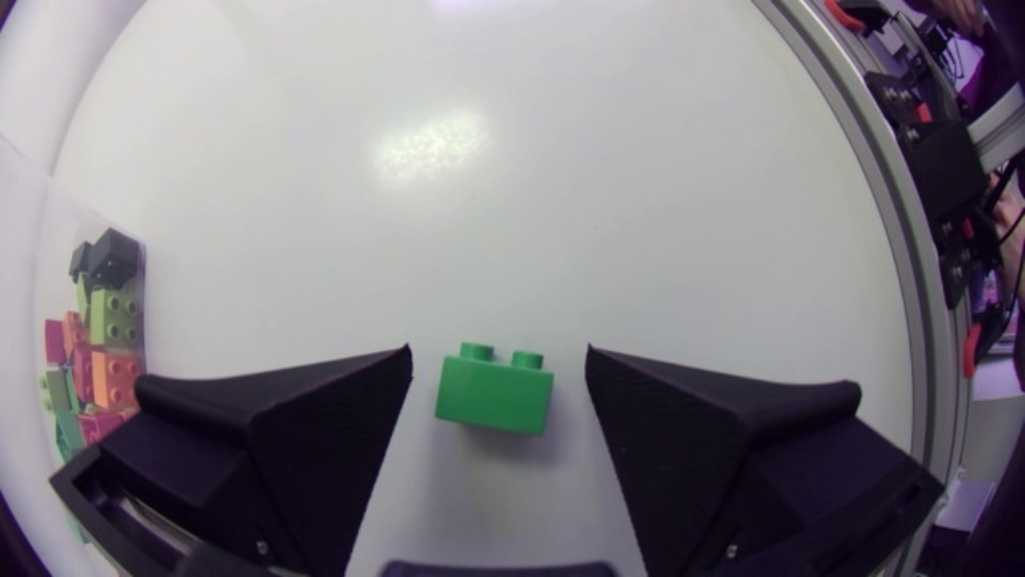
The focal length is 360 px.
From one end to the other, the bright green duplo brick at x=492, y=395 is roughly three centimetres.
